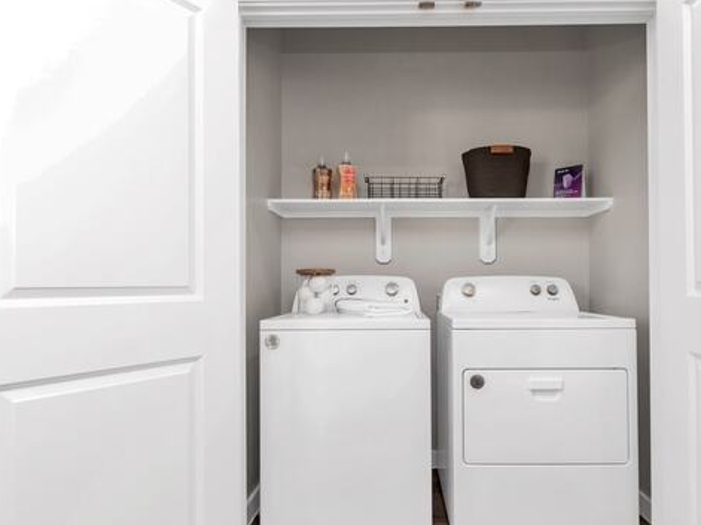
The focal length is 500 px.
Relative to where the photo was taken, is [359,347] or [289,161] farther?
[289,161]

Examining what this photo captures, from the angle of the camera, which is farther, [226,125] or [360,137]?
[360,137]

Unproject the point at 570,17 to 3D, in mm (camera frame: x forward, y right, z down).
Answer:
(1531, 685, -760)

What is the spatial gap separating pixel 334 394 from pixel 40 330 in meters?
0.89

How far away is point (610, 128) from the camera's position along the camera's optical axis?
6.86 feet

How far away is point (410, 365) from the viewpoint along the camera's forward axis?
1.69 meters

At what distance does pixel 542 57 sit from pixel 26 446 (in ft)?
8.08

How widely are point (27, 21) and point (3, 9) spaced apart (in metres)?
0.04

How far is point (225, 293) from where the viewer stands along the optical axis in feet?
4.67

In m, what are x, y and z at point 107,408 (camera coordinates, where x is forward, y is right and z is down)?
(1.19, -0.55, 0.33)

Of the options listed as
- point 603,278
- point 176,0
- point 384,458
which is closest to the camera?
point 176,0

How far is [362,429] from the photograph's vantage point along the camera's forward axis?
1.68 m

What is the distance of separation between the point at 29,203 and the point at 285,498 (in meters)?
1.18

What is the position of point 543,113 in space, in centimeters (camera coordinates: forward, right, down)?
(237, 93, -71)

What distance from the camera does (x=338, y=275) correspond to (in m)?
2.32

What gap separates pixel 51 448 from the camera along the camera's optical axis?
111 centimetres

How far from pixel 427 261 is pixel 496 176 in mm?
513

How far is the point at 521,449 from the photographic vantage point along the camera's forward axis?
1642mm

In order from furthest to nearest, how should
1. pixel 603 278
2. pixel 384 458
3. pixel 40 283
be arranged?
1. pixel 603 278
2. pixel 384 458
3. pixel 40 283

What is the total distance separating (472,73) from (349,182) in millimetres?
838

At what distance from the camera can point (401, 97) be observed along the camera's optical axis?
8.02 feet

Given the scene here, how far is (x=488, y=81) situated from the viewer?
7.90 feet

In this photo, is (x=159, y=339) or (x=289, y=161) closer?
(x=159, y=339)
